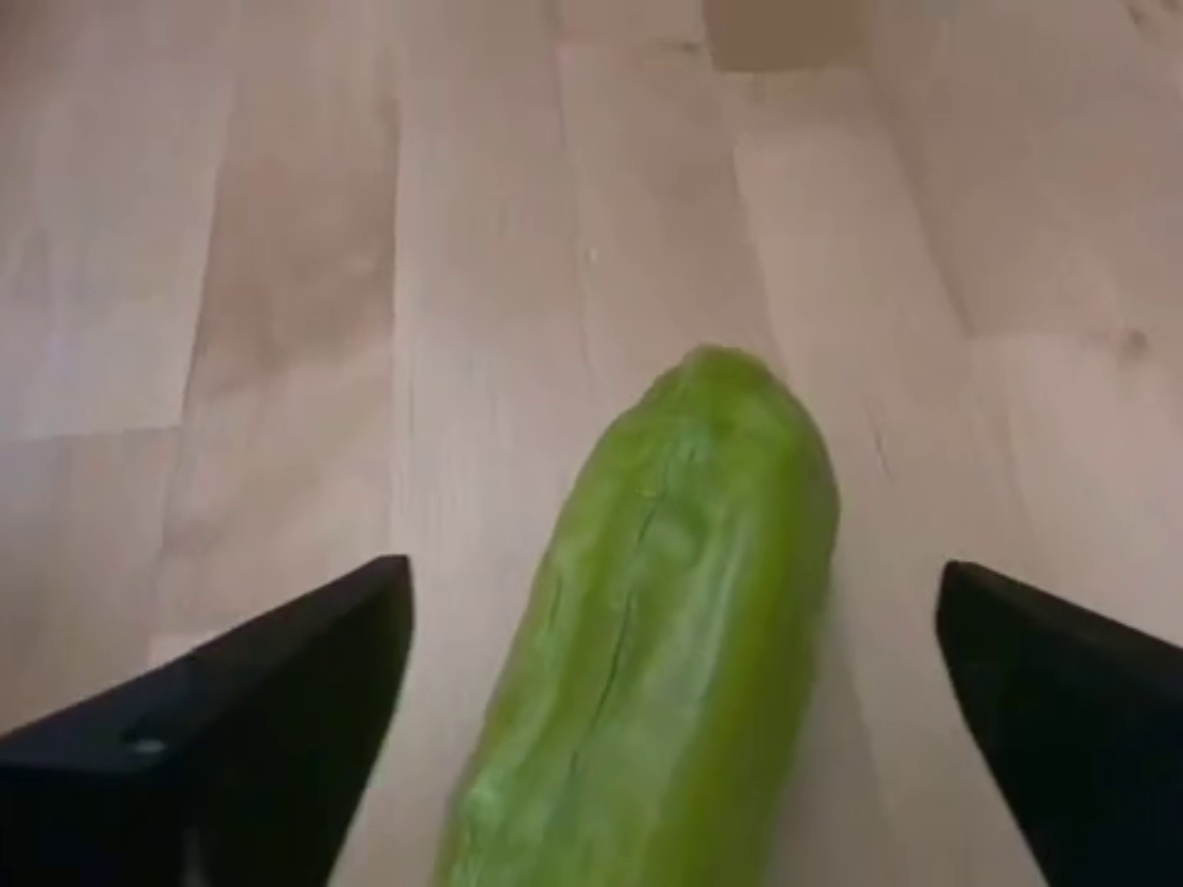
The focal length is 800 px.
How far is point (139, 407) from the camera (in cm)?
18.4
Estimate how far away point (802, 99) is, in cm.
23.6
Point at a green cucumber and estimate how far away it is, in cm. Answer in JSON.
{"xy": [622, 779], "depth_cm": 10.7}
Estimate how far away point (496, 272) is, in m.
0.204
